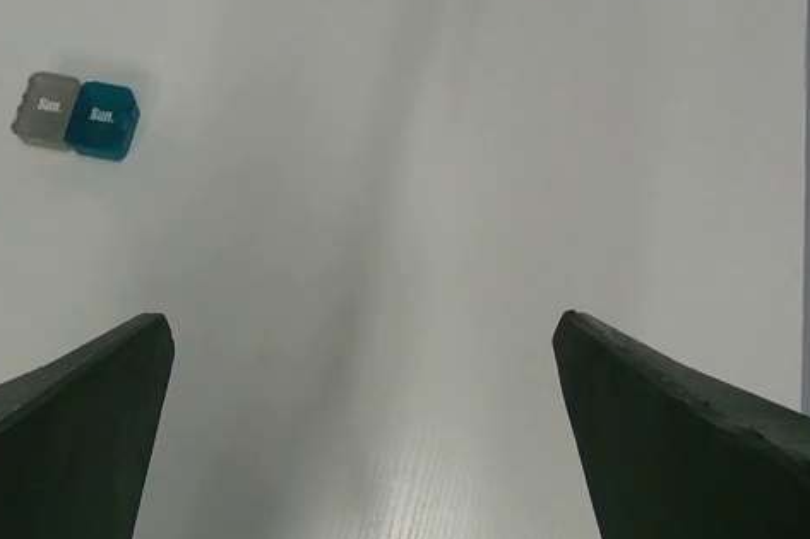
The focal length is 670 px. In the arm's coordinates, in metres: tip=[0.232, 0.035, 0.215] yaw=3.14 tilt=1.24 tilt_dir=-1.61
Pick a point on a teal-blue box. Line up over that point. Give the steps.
Teal-blue box: pixel (107, 110)
Where the gripper would land: (329, 422)
Offset right in the picture ≈ -0.122 m
Offset up in the picture ≈ 0.159 m
Picture right, in the arm's axes = (cos(yaw), sin(yaw)) = (cos(3.14), sin(3.14)) = (-1.000, 0.002)
Picture up, in the arm's axes = (-sin(yaw), cos(yaw)) = (-0.002, -1.000)
Move = offset right * picture right + offset up * picture up = -0.122 * (-1.000, 0.002) + 0.159 * (-0.002, -1.000) = (0.122, -0.159) m
Target = tip + move = (0.232, 0.035) + (0.122, -0.159) = (0.354, -0.124) m
Length of the move = sqrt(0.122^2 + (-0.159)^2) = 0.200 m
Lined up before the move (within 0.02 m)? 0.200 >= 0.02, so no
